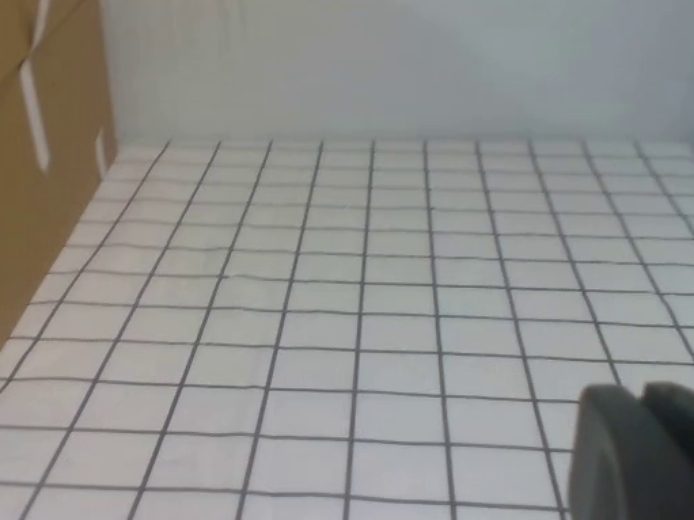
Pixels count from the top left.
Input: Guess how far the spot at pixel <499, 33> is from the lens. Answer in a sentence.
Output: From the viewpoint of this photo, the spot at pixel <499, 33> is 69.1 centimetres away.
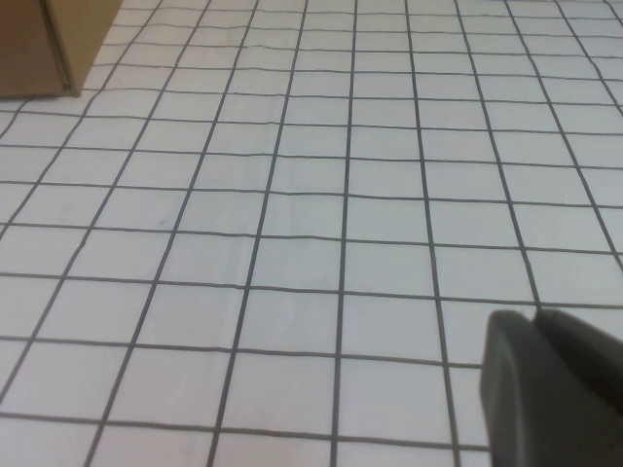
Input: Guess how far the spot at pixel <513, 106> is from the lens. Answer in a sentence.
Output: From the viewpoint of this photo, the spot at pixel <513, 106> is 41.1 centimetres away.
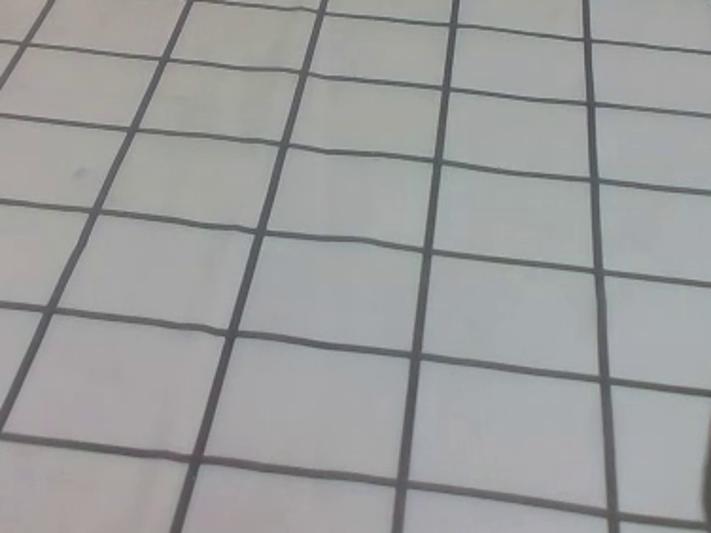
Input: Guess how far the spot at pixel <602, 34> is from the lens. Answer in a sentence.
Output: From the viewpoint of this photo, the spot at pixel <602, 34> is 39.1 centimetres away.
